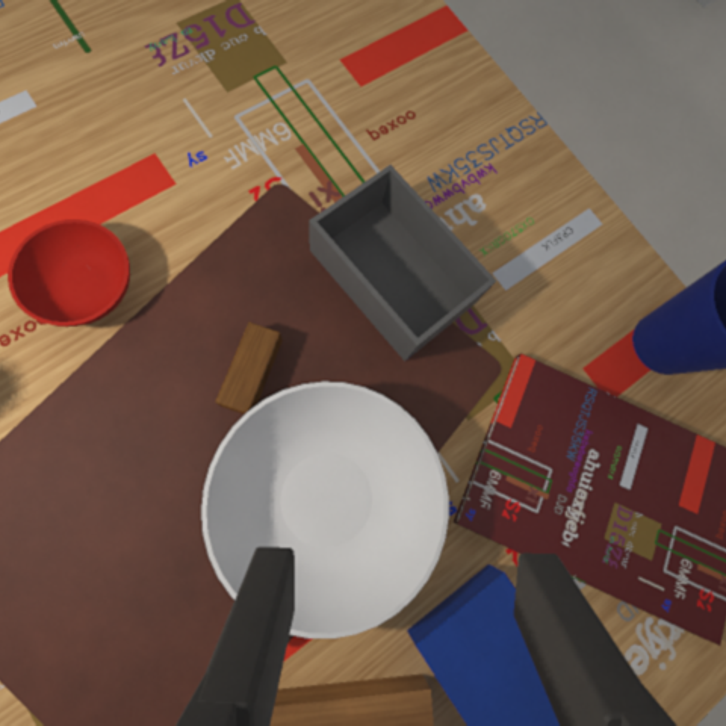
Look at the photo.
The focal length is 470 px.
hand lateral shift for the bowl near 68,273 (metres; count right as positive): -0.255
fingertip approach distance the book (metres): 0.255
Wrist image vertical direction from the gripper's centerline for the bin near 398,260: up
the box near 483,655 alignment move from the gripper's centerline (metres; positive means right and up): 0.071, -0.187
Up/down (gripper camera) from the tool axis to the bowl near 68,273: up
